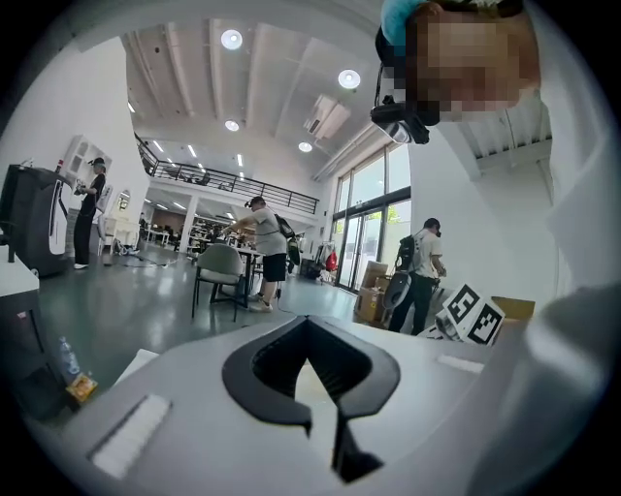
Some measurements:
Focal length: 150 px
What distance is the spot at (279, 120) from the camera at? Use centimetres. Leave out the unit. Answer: 483.8
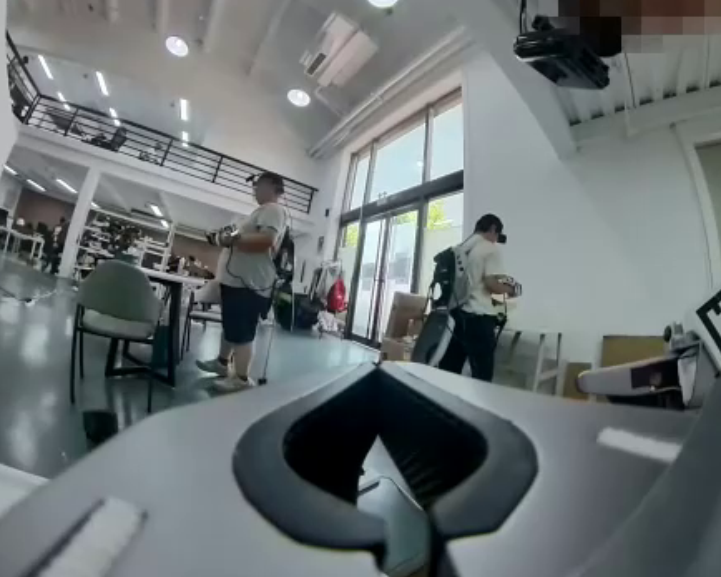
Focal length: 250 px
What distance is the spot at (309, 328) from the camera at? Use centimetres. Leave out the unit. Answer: 534.4
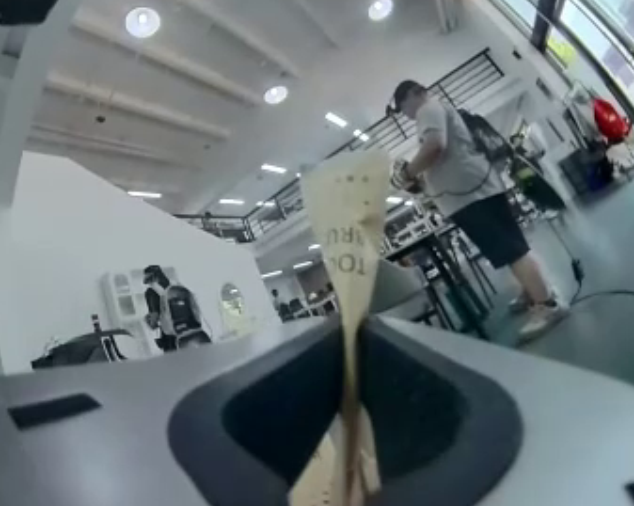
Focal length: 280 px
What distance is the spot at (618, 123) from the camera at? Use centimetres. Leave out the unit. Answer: 199.2
